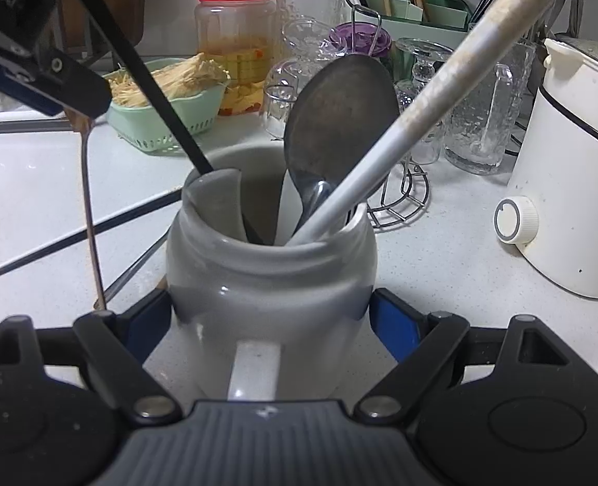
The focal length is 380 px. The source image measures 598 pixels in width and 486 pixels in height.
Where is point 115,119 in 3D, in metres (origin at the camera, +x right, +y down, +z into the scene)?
(-0.185, -0.123, 0.340)

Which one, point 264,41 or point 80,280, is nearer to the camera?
point 80,280

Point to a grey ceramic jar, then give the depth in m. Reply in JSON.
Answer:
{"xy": [271, 276], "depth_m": 0.100}

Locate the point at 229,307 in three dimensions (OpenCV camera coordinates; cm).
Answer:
(-1.9, 1.8, 10.2)

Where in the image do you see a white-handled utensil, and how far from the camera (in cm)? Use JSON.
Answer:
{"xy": [469, 55], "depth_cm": 5.8}

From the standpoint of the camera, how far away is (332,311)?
0.108m

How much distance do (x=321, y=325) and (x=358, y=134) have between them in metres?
0.055

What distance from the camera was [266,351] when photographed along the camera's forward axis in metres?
0.100

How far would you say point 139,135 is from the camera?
341 mm

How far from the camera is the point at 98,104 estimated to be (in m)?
0.125

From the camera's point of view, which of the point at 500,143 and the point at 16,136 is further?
the point at 16,136

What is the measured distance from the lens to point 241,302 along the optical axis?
101 mm

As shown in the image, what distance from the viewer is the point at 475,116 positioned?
324 millimetres

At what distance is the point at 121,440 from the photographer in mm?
47

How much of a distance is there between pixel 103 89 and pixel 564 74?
288mm

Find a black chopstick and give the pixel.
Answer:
[117, 39]

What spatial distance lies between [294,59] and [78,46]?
1.010ft

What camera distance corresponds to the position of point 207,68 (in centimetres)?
33.5

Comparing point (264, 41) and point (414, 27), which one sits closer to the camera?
point (414, 27)

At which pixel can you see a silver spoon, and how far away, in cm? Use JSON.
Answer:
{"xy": [341, 116], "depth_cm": 10.1}

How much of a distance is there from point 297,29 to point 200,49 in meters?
0.125
